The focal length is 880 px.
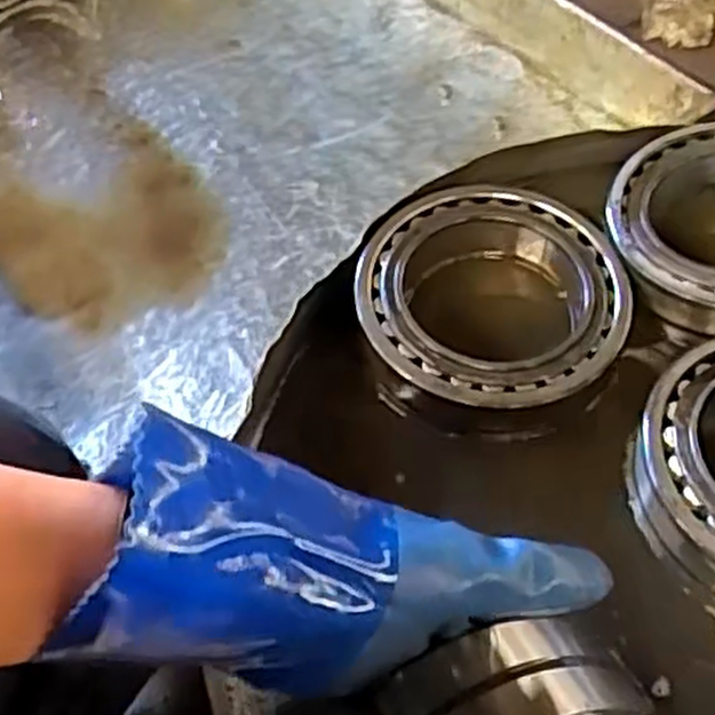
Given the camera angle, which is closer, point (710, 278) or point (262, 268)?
point (710, 278)

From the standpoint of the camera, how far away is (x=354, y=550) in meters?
0.339

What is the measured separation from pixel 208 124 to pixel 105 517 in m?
0.713

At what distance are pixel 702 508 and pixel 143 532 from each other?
276 millimetres

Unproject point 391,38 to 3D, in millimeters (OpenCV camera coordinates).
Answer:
(41, -377, 1021)

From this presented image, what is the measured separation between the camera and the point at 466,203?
0.572 meters

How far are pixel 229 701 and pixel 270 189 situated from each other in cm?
58.6

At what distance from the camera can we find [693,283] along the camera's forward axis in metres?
0.513

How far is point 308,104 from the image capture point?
0.986 m

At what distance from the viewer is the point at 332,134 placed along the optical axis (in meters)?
0.946

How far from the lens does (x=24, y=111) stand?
99.1 cm

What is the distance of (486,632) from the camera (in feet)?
1.335

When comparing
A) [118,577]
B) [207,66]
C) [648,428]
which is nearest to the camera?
[118,577]

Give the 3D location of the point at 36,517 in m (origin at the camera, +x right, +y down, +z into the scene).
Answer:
(-0.117, 0.058, 0.334)

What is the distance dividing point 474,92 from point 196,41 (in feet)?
1.121

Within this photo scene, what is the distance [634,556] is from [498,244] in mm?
217

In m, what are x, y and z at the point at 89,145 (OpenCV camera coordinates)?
(-0.295, -0.235, 0.981)

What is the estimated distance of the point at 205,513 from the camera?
1.022 ft

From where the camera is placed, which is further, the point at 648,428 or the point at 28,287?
the point at 28,287

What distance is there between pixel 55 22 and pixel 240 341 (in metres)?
0.582

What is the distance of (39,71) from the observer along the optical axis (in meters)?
1.049

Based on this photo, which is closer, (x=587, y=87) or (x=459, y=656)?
(x=459, y=656)

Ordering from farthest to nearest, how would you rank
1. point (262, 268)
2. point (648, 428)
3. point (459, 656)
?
point (262, 268) > point (648, 428) > point (459, 656)
